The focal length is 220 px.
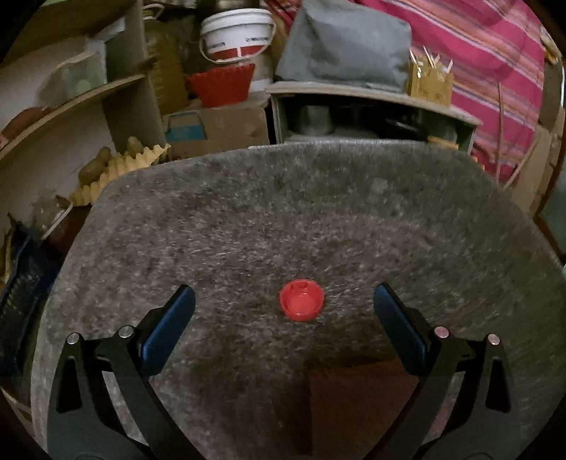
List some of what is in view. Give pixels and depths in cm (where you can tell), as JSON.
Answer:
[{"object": "grey bag", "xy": [343, 46], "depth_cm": 52.0}, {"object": "white-and-red bucket", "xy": [237, 35]}, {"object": "red bottle cap", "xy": [301, 300], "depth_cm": 14.3}]

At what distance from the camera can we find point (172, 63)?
566 millimetres

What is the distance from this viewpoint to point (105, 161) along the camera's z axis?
52.7 centimetres

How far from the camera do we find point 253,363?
0.401ft

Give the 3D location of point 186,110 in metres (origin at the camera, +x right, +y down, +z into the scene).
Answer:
(-0.309, -0.369, 0.579)

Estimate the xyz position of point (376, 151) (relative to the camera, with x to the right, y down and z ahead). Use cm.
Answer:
(14.8, -11.7, 31.2)

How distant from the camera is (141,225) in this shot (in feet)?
0.724

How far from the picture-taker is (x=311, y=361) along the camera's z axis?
4.79 inches

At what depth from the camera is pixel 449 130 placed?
0.580m

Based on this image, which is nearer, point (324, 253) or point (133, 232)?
point (324, 253)

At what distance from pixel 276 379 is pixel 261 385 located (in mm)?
11

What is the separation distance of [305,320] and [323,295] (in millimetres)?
21

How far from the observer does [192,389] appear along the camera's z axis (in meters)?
0.106

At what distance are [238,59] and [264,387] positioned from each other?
90.5 centimetres

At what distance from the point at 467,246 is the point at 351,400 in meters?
0.191

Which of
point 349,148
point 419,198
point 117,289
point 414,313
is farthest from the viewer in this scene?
point 349,148

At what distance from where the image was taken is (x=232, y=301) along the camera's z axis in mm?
157

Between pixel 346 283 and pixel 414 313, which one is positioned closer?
pixel 414 313
